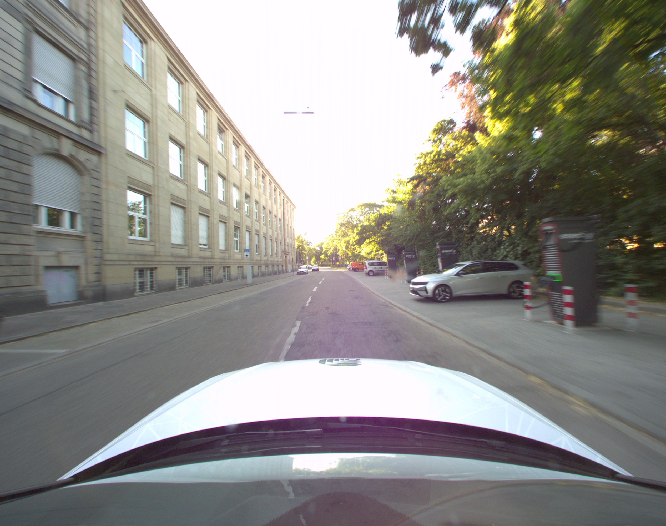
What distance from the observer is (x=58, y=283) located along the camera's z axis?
10180 millimetres

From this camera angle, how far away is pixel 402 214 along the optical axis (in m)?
27.8

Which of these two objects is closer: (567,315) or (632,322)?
(567,315)

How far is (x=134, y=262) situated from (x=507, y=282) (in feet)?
55.8

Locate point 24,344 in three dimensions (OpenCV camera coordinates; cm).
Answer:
(-683, 177, 576)

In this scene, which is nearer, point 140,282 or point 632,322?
point 632,322

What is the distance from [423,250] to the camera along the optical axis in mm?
23232

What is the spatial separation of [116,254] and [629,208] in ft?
65.3

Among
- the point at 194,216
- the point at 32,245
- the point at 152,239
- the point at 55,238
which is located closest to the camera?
the point at 32,245

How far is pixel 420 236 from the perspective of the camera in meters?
24.6

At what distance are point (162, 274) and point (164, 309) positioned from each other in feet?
19.4

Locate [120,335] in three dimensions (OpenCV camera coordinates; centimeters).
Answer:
(-537, 180, 655)

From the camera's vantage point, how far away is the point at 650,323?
212 inches

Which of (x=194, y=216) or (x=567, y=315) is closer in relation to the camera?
(x=567, y=315)

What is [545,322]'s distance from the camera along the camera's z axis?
586 cm

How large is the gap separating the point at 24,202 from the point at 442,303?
48.8 ft

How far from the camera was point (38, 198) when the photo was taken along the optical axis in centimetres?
958

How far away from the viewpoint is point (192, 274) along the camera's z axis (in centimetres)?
1832

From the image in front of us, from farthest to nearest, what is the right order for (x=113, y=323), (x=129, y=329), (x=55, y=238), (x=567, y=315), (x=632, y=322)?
1. (x=55, y=238)
2. (x=113, y=323)
3. (x=129, y=329)
4. (x=632, y=322)
5. (x=567, y=315)

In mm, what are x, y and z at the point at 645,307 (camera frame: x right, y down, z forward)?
(7969, 1120, 6384)

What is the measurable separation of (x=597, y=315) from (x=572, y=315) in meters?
1.82

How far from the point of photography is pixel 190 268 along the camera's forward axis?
18143mm

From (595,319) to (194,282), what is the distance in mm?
20347
